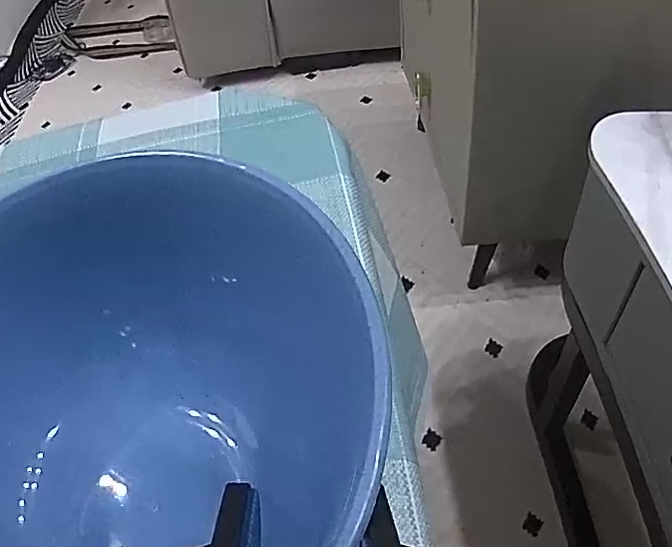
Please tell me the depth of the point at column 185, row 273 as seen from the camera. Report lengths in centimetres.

19.0 centimetres.

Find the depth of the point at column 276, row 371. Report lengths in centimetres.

17.3 centimetres.

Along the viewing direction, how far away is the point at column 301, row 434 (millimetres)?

160 millimetres.

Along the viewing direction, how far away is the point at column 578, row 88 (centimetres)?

54.3 centimetres.

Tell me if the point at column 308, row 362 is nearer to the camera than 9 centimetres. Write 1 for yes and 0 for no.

0

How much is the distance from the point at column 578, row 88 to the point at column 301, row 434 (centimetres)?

50.7 centimetres.

